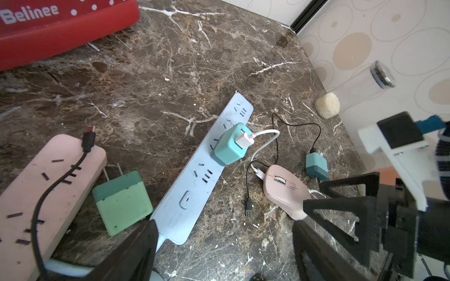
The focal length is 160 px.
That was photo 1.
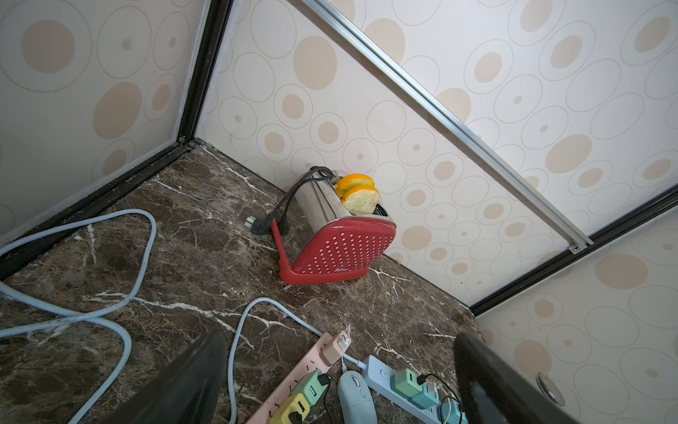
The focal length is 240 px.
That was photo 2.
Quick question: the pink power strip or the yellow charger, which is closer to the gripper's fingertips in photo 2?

the yellow charger

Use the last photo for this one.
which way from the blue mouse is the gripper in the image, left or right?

left

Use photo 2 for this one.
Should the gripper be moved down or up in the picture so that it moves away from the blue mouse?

up

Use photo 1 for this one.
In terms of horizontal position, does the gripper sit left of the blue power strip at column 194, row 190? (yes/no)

no

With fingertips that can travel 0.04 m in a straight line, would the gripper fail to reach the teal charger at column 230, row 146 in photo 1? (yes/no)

yes

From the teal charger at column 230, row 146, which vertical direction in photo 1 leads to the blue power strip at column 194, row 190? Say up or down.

down

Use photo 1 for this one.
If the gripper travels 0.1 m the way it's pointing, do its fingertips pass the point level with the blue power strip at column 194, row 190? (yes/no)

yes

